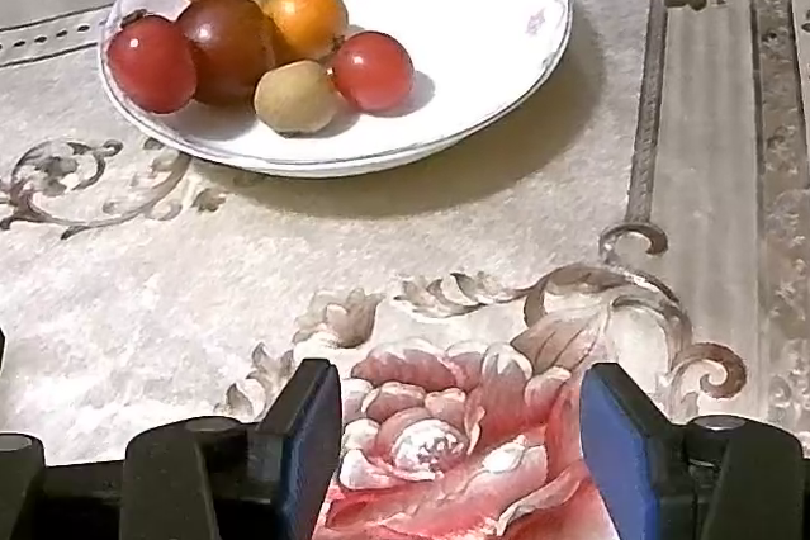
Q1. What should the robot do to move the red tomato seen at (369, 71) to where the tan round fruit seen at (299, 100) is? Give the distances along the camera's left/right, up/down and forward/back. I need it in cm. No need to be exact.
A1. 2 cm to the left / 1 cm down / 1 cm back

Q2. Quick check: is the red tomato seen at (369, 71) more than 1.4 cm wide?
A2. yes

